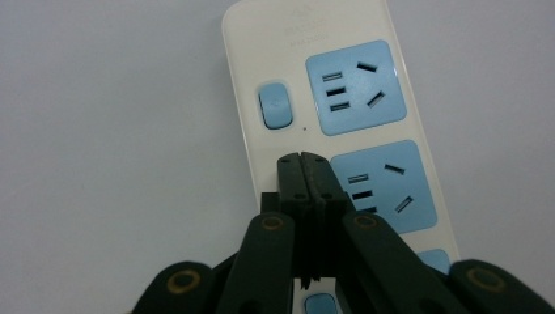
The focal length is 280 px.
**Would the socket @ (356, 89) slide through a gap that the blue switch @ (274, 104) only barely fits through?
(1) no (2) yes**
1

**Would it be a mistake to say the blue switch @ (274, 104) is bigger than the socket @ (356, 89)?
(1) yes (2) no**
1

